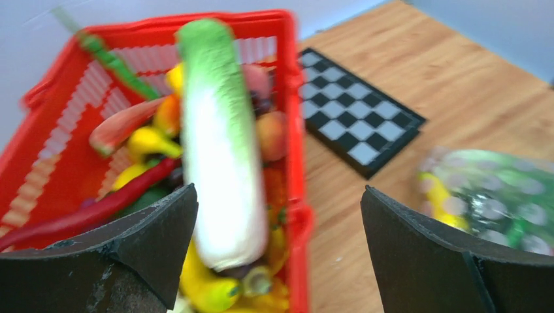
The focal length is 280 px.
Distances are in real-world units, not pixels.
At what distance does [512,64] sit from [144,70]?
2.489 ft

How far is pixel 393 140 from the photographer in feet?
1.633

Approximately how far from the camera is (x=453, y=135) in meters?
0.535

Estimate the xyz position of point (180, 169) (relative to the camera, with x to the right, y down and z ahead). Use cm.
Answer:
(-13.8, 1.4, 38.5)

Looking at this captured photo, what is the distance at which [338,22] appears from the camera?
2.557 ft

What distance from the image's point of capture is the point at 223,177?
26.6 centimetres

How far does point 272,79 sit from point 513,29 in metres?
0.624

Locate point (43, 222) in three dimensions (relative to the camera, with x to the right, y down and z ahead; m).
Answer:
(-0.252, 0.067, 0.295)

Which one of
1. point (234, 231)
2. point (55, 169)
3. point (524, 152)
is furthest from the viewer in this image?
point (524, 152)

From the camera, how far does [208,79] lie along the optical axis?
31.4cm

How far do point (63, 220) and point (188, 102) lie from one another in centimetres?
18.5

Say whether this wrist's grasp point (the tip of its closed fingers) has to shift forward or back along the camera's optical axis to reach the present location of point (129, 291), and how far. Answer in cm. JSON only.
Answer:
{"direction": "back", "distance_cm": 6.8}

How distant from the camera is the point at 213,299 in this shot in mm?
243

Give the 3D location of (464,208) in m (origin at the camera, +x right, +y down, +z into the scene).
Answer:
(0.234, 0.064, 0.358)

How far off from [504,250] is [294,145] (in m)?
0.205

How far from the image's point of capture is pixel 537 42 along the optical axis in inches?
24.63

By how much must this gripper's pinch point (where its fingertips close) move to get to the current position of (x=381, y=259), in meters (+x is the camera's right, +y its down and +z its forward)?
(0.044, 0.025, -0.029)

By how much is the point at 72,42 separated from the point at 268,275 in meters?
0.408

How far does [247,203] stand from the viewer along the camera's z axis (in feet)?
0.870

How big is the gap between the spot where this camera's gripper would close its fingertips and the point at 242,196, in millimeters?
122

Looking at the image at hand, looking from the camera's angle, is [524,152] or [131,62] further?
[524,152]

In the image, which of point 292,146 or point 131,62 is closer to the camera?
point 292,146

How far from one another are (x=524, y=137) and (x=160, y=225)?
651 mm

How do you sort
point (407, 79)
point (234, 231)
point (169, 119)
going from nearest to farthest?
1. point (234, 231)
2. point (169, 119)
3. point (407, 79)

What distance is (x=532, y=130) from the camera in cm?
52.6

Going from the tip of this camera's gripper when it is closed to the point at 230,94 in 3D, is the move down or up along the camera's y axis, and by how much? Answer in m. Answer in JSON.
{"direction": "up", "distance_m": 0.090}

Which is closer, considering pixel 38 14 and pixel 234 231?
pixel 234 231
